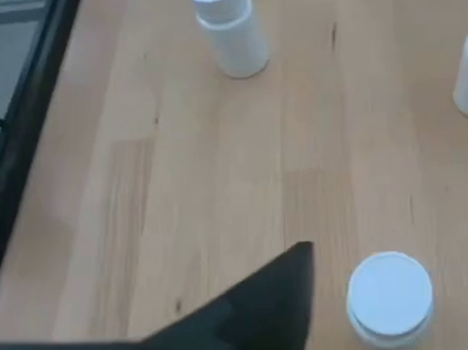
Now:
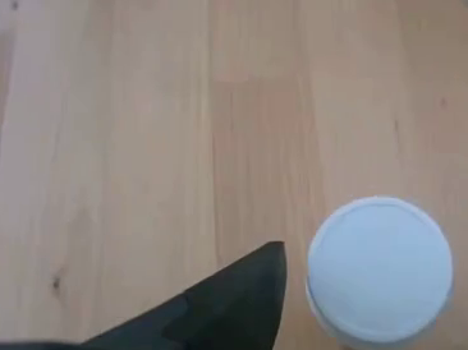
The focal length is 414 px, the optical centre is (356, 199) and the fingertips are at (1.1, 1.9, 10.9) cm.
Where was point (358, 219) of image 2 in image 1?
[377, 266]
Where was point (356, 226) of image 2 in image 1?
[373, 269]
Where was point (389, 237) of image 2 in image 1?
[394, 276]
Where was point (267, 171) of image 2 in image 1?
[320, 235]
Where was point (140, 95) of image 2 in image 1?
[235, 181]
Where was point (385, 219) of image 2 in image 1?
[392, 266]
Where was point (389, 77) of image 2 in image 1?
[406, 168]
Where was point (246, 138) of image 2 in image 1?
[306, 211]
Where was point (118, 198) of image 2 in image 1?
[219, 250]
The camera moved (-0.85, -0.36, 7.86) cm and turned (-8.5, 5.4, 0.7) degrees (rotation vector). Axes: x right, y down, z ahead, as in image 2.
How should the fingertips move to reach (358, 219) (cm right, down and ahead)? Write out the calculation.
Same point in image 1: (377, 266)
Lens distortion: small
With the camera's turn undone = (377, 266) rotated by (8.5, -5.4, -0.7) degrees = (338, 204)
Disparity in x = 338 - 358 = -20 px
Pixels from centre = 338 - 356 = -18 px
Depth = (focal length × move right - pixels from centre × move ahead) / disparity = (414 × (-0.85) - (-18) × 7.86) / (-20) = (-351.9 - (-141.48)) / (-20) = -210.42 / (-20) = 10.5 cm
Right of the camera = (x - centre x) × depth / focal length = (358 - 356) × 10.5 / 414 = 0.1 cm
Down from the camera = (y - centre y) × depth / focal length = (219 - 199) × 10.5 / 414 = 0.5 cm
From the fingertips = (right, down, depth) - fingertips = (0.1, 0.5, 10.5) - (1.1, 1.9, 10.9) = (-1.0, -1.4, -0.4) cm
Between the fingers? maybe
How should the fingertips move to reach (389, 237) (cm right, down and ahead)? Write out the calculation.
Same point in image 1: (394, 276)
Lens distortion: small
With the camera's turn undone = (394, 276) rotated by (8.5, -5.4, -0.7) degrees = (355, 213)
Disparity in x = 355 - 389 = -34 px
Pixels from centre = 355 - 356 = -1 px
Depth = (focal length × move right - pixels from centre × move ahead) / disparity = (414 × (-0.85) - (-1) × 7.86) / (-34) = (-351.9 - (-7.86)) / (-34) = -344.04 / (-34) = 10.1 cm
Right of the camera = (x - centre x) × depth / focal length = (389 - 356) × 10.1 / 414 = 0.8 cm
Down from the camera = (y - centre y) × depth / focal length = (237 - 199) × 10.1 / 414 = 0.9 cm
From the fingertips = (right, down, depth) - fingertips = (0.8, 0.9, 10.1) - (1.1, 1.9, 10.9) = (-0.3, -1.0, -0.8) cm
Between the fingers? maybe
